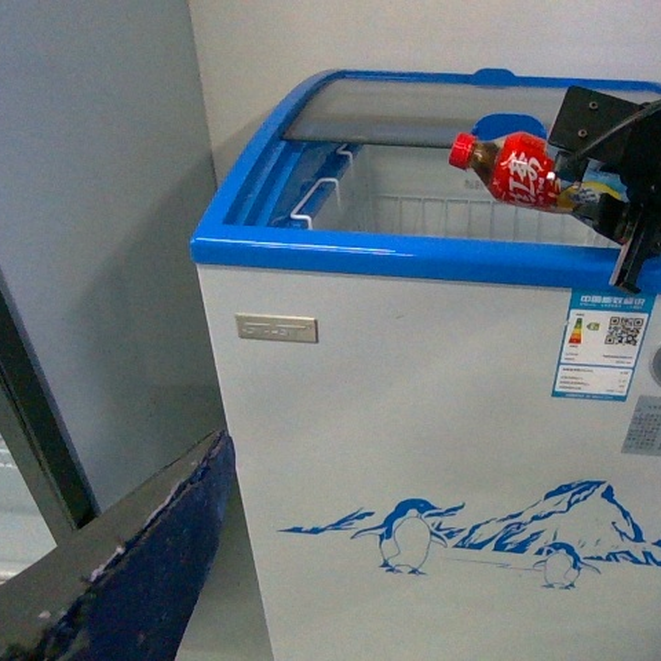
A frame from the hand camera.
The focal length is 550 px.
<question>Check whether the end effector's approach axis comes within 0.03 metres of the drink at column 519, row 168.
[a] No
[b] Yes</question>
<answer>a</answer>
<question>Estimate the distance between the camera and the drink at column 519, row 168.
[a] 0.146 metres
[b] 0.091 metres
[c] 0.232 metres
[d] 0.369 metres</question>
<answer>d</answer>
